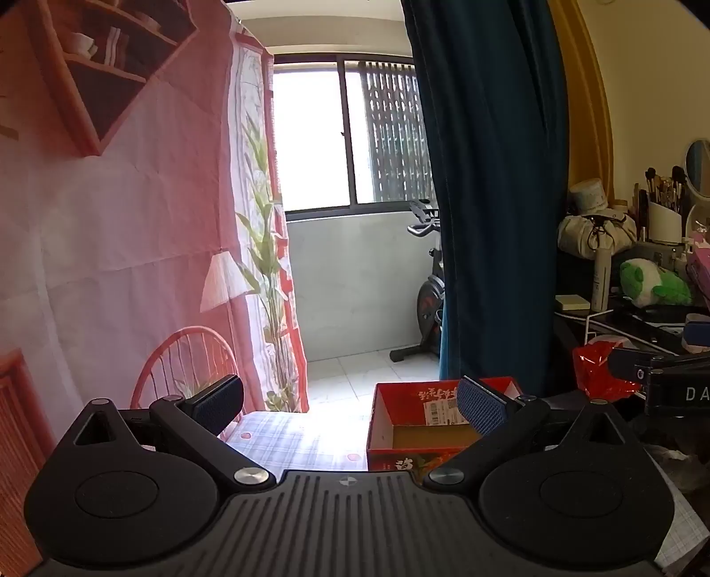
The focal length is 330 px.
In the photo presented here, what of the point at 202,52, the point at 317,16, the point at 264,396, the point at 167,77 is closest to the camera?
the point at 167,77

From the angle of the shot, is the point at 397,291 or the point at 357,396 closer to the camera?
the point at 357,396

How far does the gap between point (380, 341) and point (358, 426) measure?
5.590 ft

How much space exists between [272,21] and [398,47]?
997 millimetres

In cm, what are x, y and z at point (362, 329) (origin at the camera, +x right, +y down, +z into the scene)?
(9.4, 21.1, 242.7)

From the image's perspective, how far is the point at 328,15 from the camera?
6.066 feet

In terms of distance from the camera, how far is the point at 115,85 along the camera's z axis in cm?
36.3

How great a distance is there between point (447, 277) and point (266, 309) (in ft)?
1.920

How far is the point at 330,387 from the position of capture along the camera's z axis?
1.993 meters

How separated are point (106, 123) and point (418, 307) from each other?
215.3 cm

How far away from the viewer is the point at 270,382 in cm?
104.4

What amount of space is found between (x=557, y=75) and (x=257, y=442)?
50.96 inches

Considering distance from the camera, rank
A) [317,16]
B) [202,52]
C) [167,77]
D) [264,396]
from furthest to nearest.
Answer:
[317,16], [264,396], [202,52], [167,77]

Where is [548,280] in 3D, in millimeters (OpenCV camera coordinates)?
(455, -46, 663)

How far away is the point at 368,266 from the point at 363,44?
174.1cm

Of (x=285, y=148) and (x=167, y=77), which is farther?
(x=285, y=148)

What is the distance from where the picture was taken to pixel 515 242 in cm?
66.2

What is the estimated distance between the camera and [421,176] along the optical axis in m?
2.483

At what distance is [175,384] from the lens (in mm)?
566

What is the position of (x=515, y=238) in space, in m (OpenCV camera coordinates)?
(0.366, -0.136, 0.660)

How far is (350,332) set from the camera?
241.5 cm

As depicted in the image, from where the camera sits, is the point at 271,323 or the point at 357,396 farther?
the point at 357,396

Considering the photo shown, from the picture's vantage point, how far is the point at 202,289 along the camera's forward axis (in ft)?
2.233
